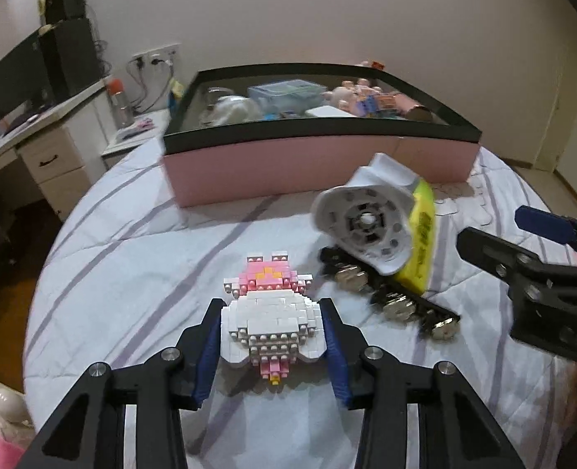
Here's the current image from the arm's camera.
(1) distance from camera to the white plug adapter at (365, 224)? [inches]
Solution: 4.9in
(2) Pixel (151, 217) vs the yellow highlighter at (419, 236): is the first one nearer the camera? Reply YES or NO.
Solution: NO
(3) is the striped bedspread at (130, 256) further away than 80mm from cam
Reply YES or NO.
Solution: YES
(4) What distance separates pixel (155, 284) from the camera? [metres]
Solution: 0.130m
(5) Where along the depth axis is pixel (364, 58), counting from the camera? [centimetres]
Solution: 109.2cm
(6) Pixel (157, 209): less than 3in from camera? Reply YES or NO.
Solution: NO
